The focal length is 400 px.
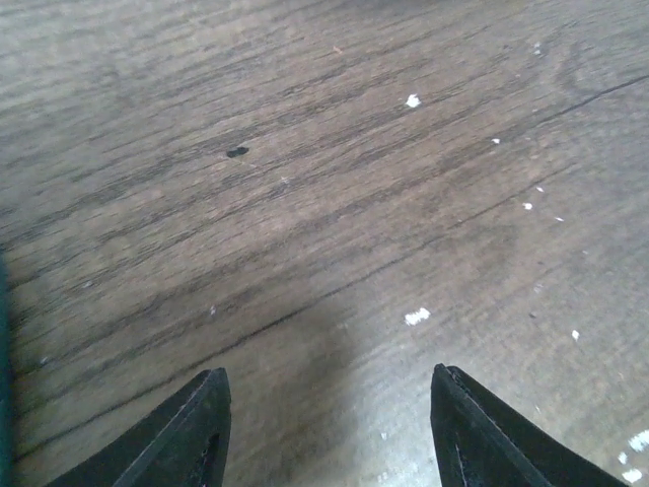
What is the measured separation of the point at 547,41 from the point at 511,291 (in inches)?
4.18

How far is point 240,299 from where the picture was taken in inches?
4.85

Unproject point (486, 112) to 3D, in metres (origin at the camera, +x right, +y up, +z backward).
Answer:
(0.060, 0.052, -0.151)

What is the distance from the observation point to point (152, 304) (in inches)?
4.65

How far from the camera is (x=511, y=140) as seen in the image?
0.151 meters

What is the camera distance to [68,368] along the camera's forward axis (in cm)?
11.1

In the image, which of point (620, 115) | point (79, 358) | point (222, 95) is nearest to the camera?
point (79, 358)

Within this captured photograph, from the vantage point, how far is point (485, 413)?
68 mm

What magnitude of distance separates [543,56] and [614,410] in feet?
0.455

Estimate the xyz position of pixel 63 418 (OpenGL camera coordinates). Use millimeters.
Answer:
(-74, -48, -109)

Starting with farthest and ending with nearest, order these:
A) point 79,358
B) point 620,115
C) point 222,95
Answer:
point 620,115 → point 222,95 → point 79,358

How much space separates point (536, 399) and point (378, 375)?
58 mm

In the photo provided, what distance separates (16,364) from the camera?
0.109 meters

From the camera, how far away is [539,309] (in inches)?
5.58

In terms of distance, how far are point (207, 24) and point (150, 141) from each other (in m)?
0.047

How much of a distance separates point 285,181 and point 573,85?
126mm

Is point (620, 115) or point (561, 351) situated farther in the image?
point (620, 115)

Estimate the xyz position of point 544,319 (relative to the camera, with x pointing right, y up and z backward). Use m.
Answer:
(0.077, -0.026, -0.141)

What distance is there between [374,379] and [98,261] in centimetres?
9.2

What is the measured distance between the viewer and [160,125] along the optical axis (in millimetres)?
127

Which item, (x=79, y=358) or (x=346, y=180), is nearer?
(x=79, y=358)

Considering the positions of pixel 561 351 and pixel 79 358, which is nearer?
pixel 79 358

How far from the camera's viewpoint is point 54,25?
0.126 meters
